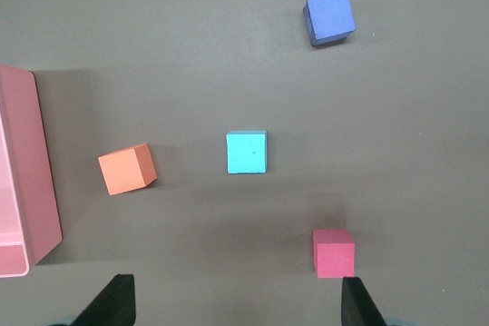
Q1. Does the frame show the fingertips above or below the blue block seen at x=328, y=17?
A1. below

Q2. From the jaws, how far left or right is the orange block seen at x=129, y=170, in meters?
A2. left by 0.194 meters

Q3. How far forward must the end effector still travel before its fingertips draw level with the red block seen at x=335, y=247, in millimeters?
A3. 379 millimeters

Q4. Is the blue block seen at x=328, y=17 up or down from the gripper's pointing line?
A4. up

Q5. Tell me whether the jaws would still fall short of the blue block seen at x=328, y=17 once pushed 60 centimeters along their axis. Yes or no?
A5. no

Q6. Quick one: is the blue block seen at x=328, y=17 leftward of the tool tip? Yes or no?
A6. no

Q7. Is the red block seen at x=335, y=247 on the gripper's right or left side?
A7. right

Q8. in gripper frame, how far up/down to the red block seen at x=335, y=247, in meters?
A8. down by 0.123 meters

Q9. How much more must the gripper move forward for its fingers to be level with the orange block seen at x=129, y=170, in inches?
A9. 14.8 inches

